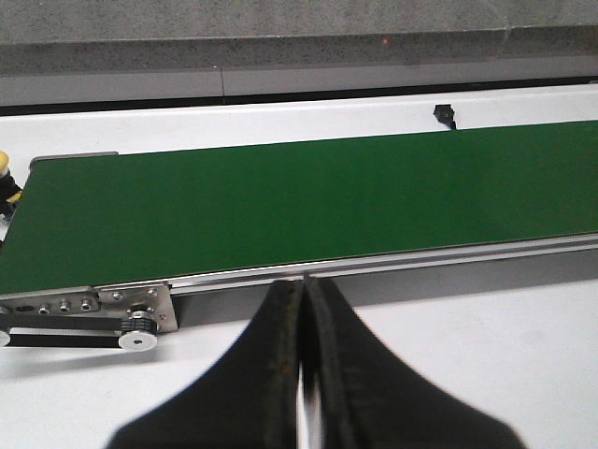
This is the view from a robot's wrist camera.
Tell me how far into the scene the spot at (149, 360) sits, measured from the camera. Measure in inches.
14.5
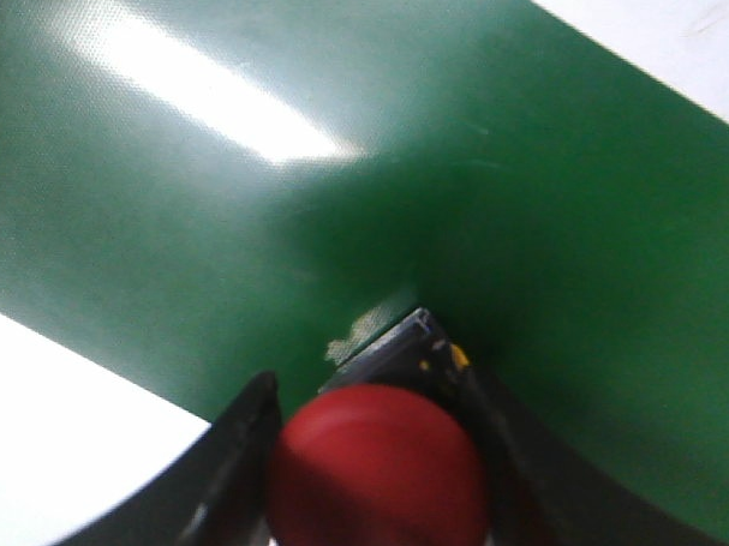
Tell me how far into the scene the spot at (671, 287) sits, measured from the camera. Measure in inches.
6.8
